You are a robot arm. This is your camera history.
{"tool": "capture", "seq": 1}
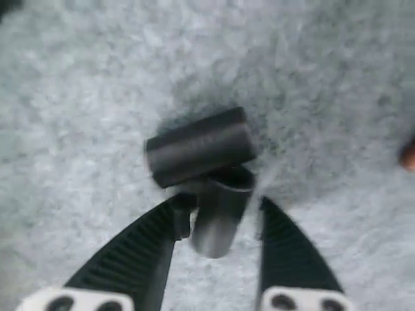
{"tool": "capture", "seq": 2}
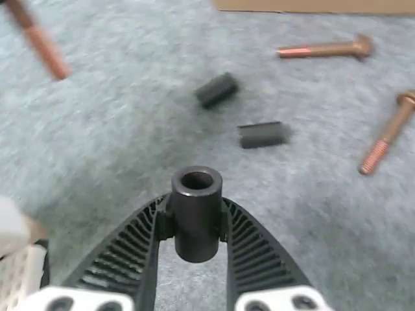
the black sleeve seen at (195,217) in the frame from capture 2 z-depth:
4.4 in
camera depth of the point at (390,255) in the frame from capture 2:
7.5 in
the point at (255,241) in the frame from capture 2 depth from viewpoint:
4.1 in
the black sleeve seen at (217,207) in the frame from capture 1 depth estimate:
4.5 in
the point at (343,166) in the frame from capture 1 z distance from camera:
4.6 in
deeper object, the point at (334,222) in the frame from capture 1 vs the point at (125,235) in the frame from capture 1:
the point at (334,222) in the frame from capture 1
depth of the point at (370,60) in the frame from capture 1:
3.8 in
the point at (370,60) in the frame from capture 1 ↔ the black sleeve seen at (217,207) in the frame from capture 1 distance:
2.9 in
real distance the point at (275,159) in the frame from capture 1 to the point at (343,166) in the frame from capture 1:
1.1 in
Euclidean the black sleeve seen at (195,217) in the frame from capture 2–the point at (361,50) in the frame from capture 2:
8.2 in
